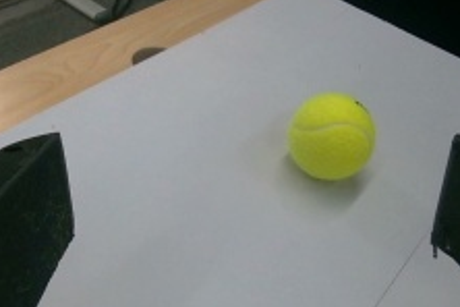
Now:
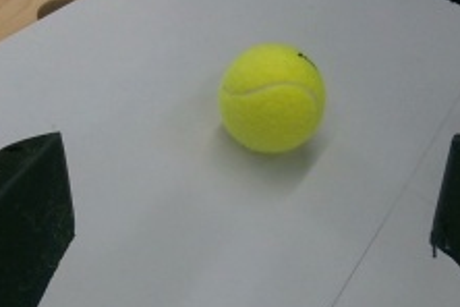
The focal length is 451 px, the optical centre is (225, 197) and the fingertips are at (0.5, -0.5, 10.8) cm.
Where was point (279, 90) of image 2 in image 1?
[340, 128]
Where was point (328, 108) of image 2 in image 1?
[376, 147]
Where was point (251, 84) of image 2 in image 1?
[318, 122]
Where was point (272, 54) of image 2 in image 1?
[335, 100]
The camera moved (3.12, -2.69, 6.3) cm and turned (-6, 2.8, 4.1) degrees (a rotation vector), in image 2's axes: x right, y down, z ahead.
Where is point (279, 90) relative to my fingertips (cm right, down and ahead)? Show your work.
Match in image 1: (340, 128)
Lens distortion: small
Without the rotation = (340, 128) rotated by (6, -2.8, -4.1) degrees = (312, 72)
Shift in x = 312 - 279 = 33 px
Pixels from centre = 312 - 225 = 87 px
Depth = (focal length · move right - pixels from centre · move ahead) / shift = (451 · 3.12 - 87 · 6.3) / 33 = (1407.12 - 548.1) / 33 = 859.02 / 33 = 26.0 cm
Right of the camera = (x - centre x) · depth / focal length = (279 - 225) · 26.0 / 451 = 3.1 cm
Down from the camera = (y - centre y) · depth / focal length = (90 - 197) · 26.0 / 451 = -6.2 cm
From the fingertips = (right, down, depth) - fingertips = (3.1, -6.2, 26.0) - (0.5, -0.5, 10.8) = (2.6, -5.7, 15.2) cm
Is that point where the fingertips would close? no
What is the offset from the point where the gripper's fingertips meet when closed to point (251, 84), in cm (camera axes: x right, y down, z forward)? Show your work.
Match in image 1: (318, 122)
Lens distortion: small
Without the rotation = (318, 122) rotated by (6, -2.8, -4.1) degrees = (290, 67)
Shift in x = 290 - 251 = 39 px
Pixels from centre = 290 - 225 = 65 px
Depth = (focal length · move right - pixels from centre · move ahead) / shift = (451 · 3.12 - 65 · 6.3) / 39 = (1407.12 - 409.5) / 39 = 997.62 / 39 = 25.6 cm
Right of the camera = (x - centre x) · depth / focal length = (251 - 225) · 25.6 / 451 = 1.5 cm
Down from the camera = (y - centre y) · depth / focal length = (84 - 197) · 25.6 / 451 = -6.4 cm
From the fingertips = (right, down, depth) - fingertips = (1.5, -6.4, 25.6) - (0.5, -0.5, 10.8) = (1.0, -5.9, 14.8) cm
Is that point where the fingertips would close? no
